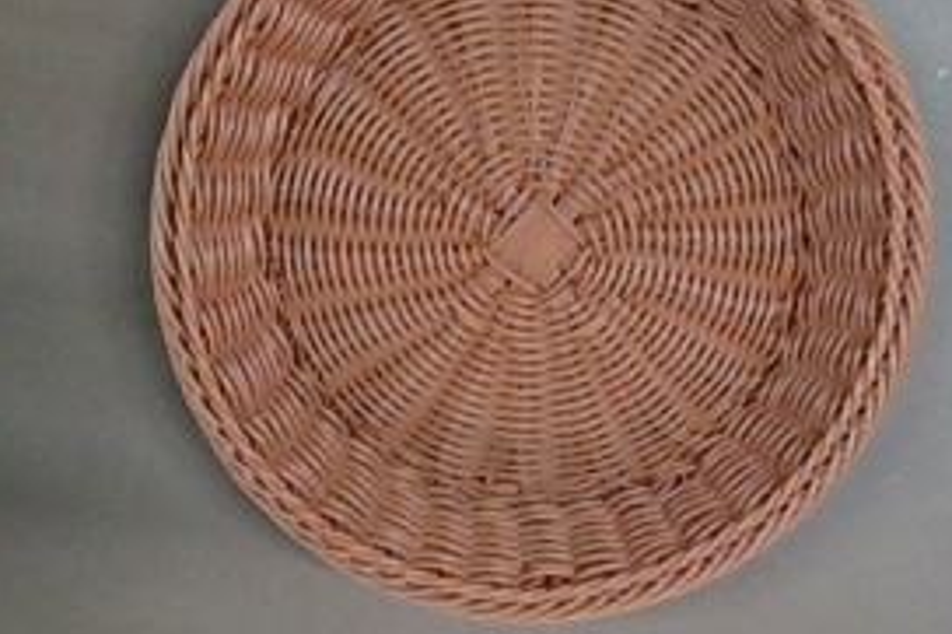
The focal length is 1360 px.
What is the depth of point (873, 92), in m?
0.493
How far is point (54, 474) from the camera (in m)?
0.595
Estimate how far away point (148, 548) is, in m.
0.603
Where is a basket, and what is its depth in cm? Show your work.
Location: (544, 201)
Edge pixels: (155, 229), (929, 229)
Size in the image = 929 - 155 = 774 px
Actual size ~ 29.3 cm
Depth = focal length * actual size / size in the image = 1360 * 29.3 / 774 = 51.5 cm
